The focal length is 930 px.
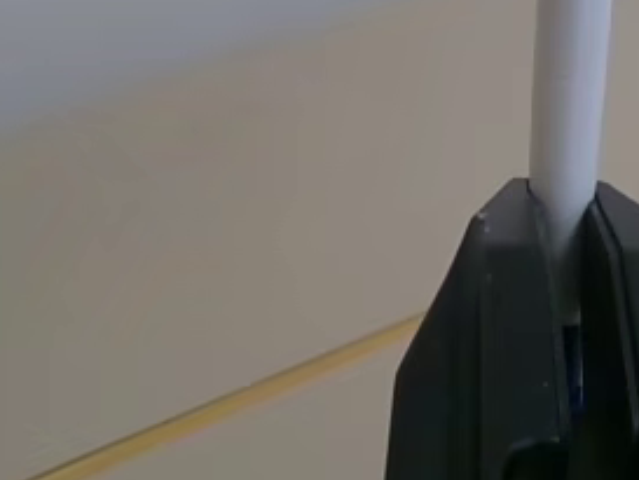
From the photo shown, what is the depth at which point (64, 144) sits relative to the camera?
881mm

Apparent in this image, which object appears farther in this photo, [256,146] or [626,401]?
[256,146]

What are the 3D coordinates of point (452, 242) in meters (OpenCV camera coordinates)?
(0.083, 0.001, 0.567)

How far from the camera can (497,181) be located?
604mm

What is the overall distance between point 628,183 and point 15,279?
433 mm

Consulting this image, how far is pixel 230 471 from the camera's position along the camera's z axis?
1.549ft

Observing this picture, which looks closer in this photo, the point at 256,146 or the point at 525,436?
the point at 525,436

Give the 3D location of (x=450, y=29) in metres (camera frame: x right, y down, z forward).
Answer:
(0.121, -0.196, 0.843)

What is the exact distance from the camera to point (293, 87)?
0.830 meters

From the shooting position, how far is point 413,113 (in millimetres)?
720

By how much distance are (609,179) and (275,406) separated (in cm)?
24.9

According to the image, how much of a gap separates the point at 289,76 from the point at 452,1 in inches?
7.31

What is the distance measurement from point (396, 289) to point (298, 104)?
297 millimetres

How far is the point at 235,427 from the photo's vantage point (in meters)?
0.498

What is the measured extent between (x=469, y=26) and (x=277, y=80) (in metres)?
0.182

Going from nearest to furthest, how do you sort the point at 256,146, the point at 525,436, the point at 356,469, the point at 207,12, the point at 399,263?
the point at 525,436 → the point at 356,469 → the point at 399,263 → the point at 256,146 → the point at 207,12

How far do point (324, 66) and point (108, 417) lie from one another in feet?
1.378

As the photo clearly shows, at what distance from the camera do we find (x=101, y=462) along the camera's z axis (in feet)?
1.667

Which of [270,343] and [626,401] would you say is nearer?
[626,401]

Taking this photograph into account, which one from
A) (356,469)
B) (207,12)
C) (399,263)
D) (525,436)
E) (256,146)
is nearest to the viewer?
(525,436)

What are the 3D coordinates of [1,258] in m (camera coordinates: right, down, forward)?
(-0.232, 0.012, 0.736)

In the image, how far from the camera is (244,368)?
0.535m

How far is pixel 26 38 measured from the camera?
917mm
